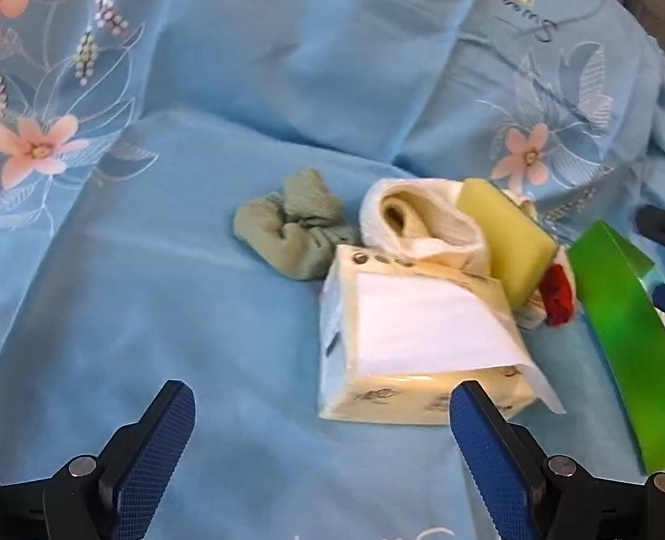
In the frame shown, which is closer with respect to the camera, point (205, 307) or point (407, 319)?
point (407, 319)

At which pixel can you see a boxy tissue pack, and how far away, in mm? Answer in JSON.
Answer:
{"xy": [418, 345], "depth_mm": 166}

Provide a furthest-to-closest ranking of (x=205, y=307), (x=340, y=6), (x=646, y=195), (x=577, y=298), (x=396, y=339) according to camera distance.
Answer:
(x=646, y=195) → (x=577, y=298) → (x=340, y=6) → (x=205, y=307) → (x=396, y=339)

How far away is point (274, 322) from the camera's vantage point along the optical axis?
0.233m

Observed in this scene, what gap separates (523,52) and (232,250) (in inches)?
13.68

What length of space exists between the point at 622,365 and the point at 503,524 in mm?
338

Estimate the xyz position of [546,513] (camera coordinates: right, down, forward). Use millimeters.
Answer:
(43, 48, 60)

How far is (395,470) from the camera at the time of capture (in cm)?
19.1

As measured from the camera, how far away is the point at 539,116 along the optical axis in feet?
1.195

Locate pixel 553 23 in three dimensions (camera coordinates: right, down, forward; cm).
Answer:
(24.1, -26.8, 32.0)

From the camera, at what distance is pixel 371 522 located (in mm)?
167

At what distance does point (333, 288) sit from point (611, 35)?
1.502 feet

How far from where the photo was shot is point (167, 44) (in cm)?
30.1

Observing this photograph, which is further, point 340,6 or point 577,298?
point 577,298

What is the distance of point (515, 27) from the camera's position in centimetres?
31.9

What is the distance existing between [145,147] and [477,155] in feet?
1.074

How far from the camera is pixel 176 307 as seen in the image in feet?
0.710

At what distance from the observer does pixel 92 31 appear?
274 millimetres
